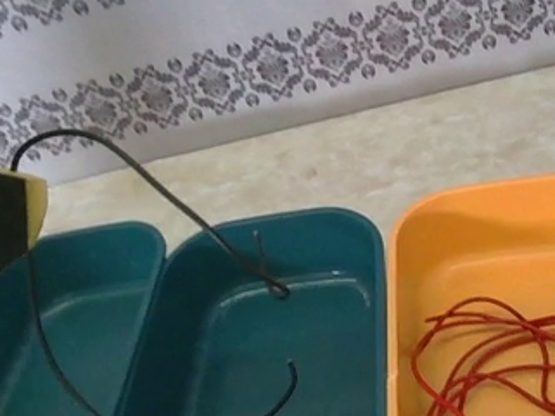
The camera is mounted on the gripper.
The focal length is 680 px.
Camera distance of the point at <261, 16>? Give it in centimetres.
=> It's 63.5 cm away.
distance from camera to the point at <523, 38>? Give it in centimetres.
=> Its depth is about 64.3 cm.
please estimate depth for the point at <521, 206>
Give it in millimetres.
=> Looks like 466 mm.
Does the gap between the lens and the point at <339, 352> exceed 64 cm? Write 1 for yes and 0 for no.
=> 0
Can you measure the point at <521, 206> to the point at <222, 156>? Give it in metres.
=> That's roughly 0.333 m.
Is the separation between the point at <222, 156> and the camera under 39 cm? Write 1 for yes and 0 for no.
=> 0
